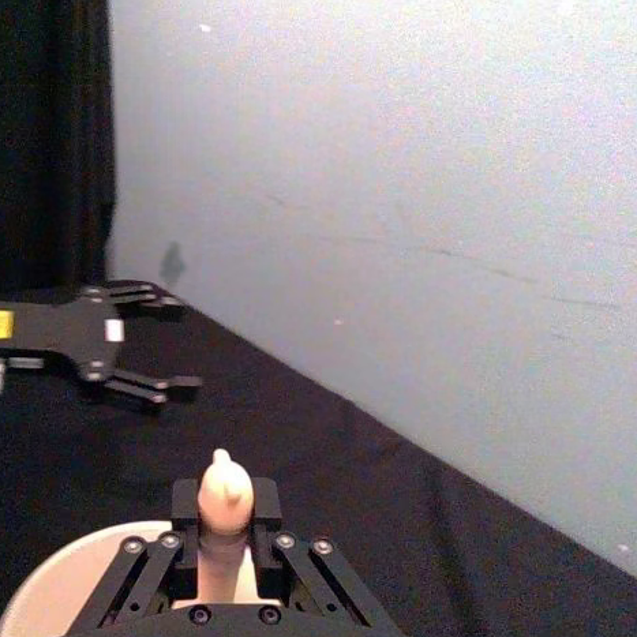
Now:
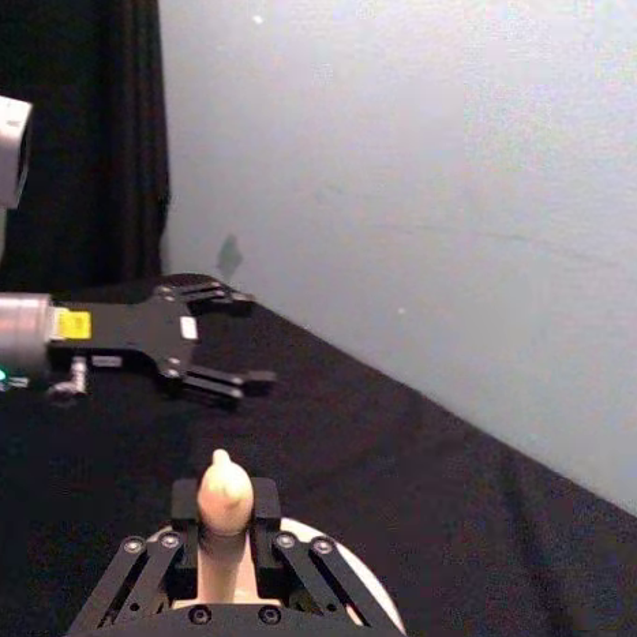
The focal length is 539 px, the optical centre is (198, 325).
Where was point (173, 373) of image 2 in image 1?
[96, 376]
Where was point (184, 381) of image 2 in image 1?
[106, 385]
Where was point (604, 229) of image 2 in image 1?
[523, 246]
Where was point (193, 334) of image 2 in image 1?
[118, 337]
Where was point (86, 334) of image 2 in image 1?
[5, 334]
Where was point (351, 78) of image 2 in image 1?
[293, 90]
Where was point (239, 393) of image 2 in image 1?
[163, 398]
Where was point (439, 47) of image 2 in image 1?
[376, 64]
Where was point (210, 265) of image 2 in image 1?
[154, 272]
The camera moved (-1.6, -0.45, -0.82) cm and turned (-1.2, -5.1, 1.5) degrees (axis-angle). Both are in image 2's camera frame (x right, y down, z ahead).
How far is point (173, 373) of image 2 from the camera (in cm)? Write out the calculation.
In image 1: (96, 376)
Lens distortion: small
With the camera's turn undone = (96, 376) rotated by (1.2, 5.1, -1.5) degrees = (146, 366)
Shift in x = 146 - 173 = -27 px
Pixels from centre = 146 - 198 = -52 px
Depth = (focal length * move right - pixels from centre * move ahead) / shift = (539 * (-1.6) - (-52) * (-0.82)) / (-27) = (-862.4 - 42.64) / (-27) = -905.04 / (-27) = 33.5 cm
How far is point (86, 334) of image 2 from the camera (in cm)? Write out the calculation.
In image 1: (5, 334)
Lens distortion: small
With the camera's turn undone = (5, 334) rotated by (1.2, 5.1, -1.5) degrees = (58, 327)
Shift in x = 58 - 86 = -28 px
Pixels from centre = 58 - 198 = -140 px
Depth = (focal length * move right - pixels from centre * move ahead) / shift = (539 * (-1.6) - (-140) * (-0.82)) / (-28) = (-862.4 - 114.8) / (-28) = -977.2 / (-28) = 34.9 cm
